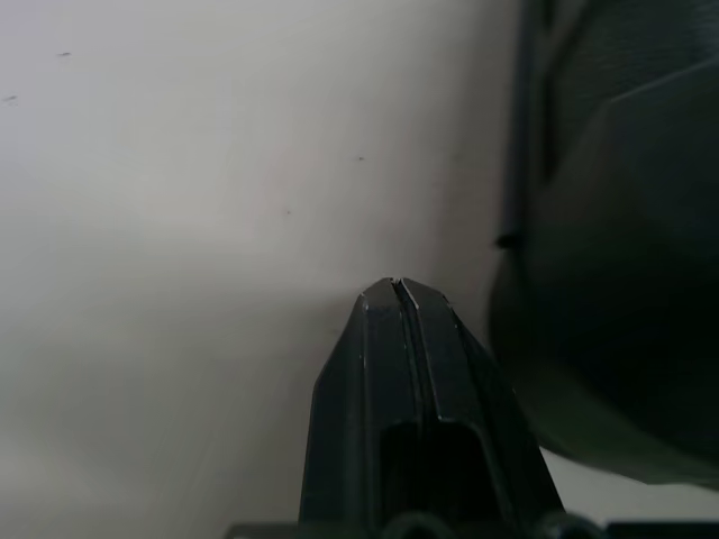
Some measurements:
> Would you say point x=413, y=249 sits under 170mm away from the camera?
Yes
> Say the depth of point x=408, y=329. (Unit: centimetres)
7.3cm
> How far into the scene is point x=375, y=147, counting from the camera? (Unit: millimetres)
119mm
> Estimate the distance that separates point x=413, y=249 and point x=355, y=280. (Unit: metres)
0.017m
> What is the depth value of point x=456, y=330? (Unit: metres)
0.073m
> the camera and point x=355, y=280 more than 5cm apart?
Yes
